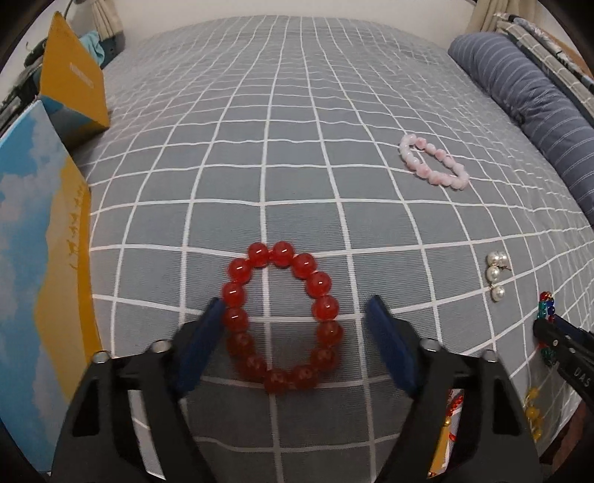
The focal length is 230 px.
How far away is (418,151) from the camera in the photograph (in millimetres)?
190

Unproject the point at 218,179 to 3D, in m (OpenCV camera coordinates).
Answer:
(-0.057, -0.048, 0.156)

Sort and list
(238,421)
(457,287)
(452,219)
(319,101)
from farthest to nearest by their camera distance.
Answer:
(319,101), (452,219), (457,287), (238,421)

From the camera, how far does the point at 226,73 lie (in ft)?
0.995

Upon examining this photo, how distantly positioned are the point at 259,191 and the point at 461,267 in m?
0.149

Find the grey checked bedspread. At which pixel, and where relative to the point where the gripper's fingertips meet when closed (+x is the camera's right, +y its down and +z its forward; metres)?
(297,112), offset (0.002, -0.176, 0.085)

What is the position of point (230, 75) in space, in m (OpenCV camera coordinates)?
(-0.109, -0.281, 0.294)

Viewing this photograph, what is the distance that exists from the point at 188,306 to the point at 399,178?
172mm

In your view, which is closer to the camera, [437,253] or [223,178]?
[437,253]

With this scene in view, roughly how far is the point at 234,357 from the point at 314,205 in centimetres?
10.3

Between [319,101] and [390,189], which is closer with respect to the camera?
[390,189]

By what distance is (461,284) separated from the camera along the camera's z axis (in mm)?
121

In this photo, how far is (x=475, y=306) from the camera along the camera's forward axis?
0.373 feet

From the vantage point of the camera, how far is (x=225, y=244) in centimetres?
13.0

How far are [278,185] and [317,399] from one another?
135 millimetres

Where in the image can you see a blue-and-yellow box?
(41, 260)

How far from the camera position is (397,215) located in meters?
0.144

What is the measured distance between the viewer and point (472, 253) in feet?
0.430

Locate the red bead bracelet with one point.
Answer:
[282,316]

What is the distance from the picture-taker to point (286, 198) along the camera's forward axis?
0.489 ft
